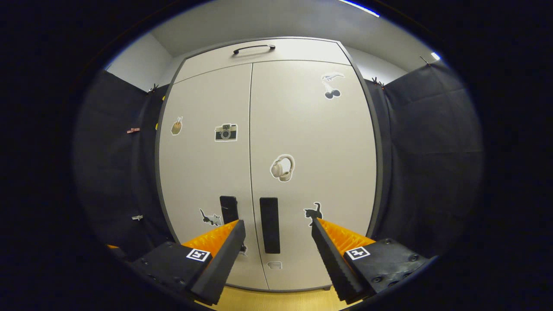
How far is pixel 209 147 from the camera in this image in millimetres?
252

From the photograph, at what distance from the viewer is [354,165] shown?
0.24 m

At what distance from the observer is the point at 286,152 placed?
0.808 feet

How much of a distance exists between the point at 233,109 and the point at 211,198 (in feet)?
0.69

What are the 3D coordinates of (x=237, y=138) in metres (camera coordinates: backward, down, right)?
(-0.250, -0.044, -0.075)

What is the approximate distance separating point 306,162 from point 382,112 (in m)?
0.94

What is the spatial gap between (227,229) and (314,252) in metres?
0.25

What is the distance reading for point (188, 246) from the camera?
71mm

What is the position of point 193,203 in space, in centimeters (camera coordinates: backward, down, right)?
(-25.4, 11.4, -18.9)

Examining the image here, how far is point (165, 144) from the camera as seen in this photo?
0.25 m

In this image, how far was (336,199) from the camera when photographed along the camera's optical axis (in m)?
0.24

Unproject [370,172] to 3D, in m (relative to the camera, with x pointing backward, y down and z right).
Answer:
(-0.236, 0.032, 0.189)

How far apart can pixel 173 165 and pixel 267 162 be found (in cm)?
22.5

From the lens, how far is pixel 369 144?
236mm

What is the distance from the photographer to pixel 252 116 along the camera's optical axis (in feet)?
0.82

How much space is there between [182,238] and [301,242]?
0.33m

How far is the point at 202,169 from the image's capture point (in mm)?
253

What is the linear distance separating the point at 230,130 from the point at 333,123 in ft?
0.65
